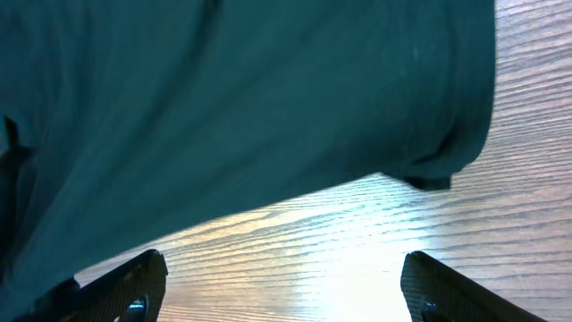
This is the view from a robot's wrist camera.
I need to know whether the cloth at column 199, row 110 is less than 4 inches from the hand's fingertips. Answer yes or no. no
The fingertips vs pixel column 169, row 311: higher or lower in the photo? higher
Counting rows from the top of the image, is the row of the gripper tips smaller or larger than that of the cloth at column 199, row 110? larger
